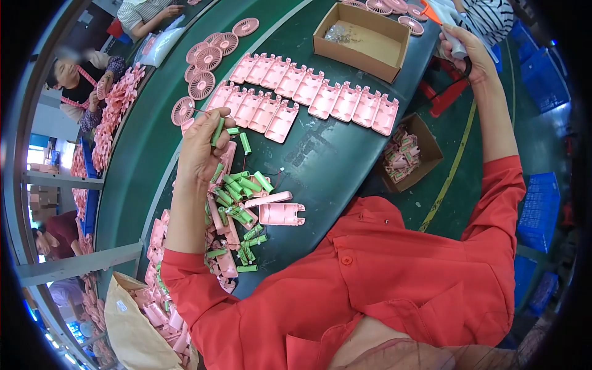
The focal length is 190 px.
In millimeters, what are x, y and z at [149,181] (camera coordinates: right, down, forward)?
(-460, -9, 470)

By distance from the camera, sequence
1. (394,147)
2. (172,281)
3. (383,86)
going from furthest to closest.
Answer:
(394,147) > (383,86) > (172,281)

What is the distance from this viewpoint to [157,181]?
46.2cm

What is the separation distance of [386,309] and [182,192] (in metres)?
0.304

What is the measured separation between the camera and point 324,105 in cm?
38.5

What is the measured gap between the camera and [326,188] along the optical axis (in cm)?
38.5

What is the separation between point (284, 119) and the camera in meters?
0.395

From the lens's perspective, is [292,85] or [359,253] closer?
[359,253]

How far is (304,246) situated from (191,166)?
0.892 ft

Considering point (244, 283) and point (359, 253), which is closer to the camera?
point (359, 253)

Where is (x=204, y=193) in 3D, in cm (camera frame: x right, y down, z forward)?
(-14.6, 1.6, 28.0)

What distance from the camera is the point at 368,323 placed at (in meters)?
0.163

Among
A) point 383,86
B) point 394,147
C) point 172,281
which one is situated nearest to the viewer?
point 172,281

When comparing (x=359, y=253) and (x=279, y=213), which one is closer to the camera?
(x=359, y=253)

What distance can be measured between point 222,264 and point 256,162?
0.254 m

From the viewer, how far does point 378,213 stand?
42.6 centimetres

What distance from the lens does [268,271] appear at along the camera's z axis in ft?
1.293

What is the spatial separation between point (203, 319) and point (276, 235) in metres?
0.236

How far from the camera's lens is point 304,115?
39.5 centimetres

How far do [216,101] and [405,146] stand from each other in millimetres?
1023

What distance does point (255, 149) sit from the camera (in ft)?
1.338

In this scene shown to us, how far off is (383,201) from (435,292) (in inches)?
13.94

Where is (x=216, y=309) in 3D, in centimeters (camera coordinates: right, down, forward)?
(-11.1, 17.6, 20.7)
